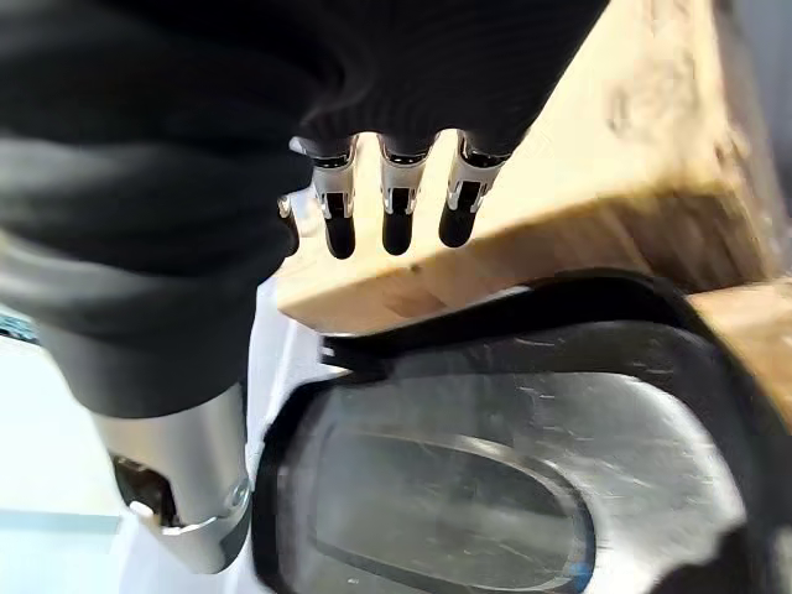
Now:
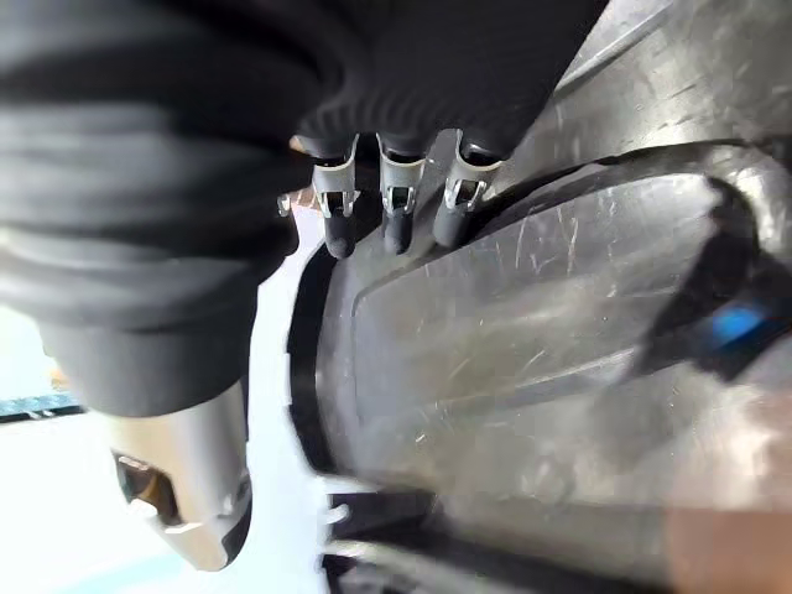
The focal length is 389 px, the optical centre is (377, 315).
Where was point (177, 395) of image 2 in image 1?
on the gripper
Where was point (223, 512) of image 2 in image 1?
on the gripper
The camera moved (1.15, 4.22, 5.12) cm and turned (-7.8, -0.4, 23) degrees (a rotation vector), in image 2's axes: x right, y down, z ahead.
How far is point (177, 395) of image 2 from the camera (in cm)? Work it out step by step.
Match in image 1: it moves with the camera, so can't triangulate
Estimated depth ~ 6.1 cm
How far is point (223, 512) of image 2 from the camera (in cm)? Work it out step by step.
Match in image 1: it moves with the camera, so can't triangulate
Estimated depth ~ 7.6 cm
